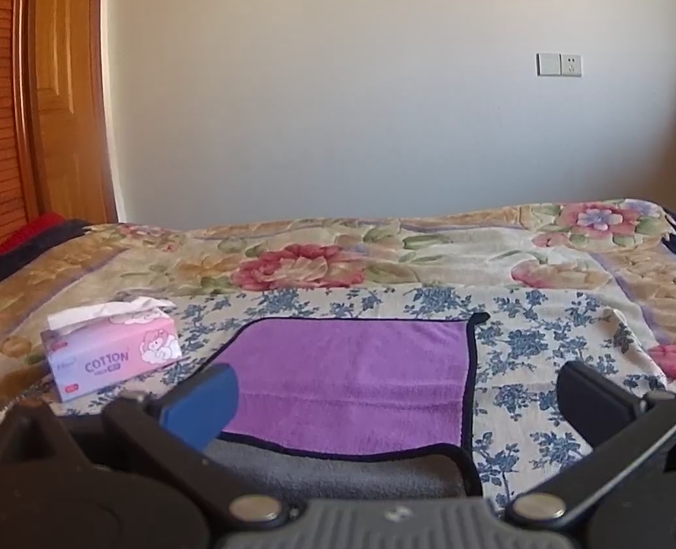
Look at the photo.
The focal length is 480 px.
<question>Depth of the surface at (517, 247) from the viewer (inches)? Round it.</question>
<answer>35 inches</answer>
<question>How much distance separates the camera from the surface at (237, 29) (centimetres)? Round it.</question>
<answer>175 centimetres</answer>
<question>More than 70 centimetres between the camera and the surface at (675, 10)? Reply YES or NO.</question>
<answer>YES</answer>
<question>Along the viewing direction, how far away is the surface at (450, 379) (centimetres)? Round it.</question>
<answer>45 centimetres</answer>
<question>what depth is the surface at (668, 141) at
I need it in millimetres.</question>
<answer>1505 millimetres</answer>
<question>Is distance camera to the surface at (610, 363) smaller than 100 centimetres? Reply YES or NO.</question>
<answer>YES</answer>
